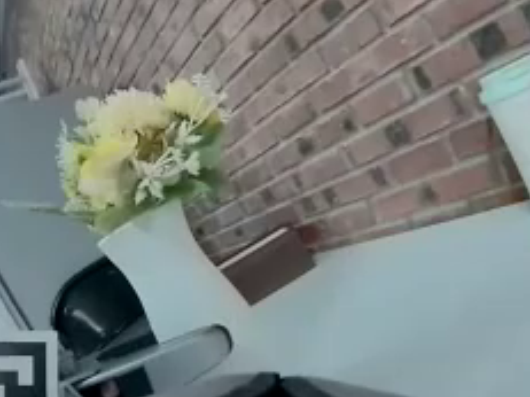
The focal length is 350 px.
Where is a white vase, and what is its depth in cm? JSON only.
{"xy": [182, 290], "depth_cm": 27.2}
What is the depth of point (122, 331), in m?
0.852
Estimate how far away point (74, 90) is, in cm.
99.4
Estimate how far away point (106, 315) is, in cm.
83.9
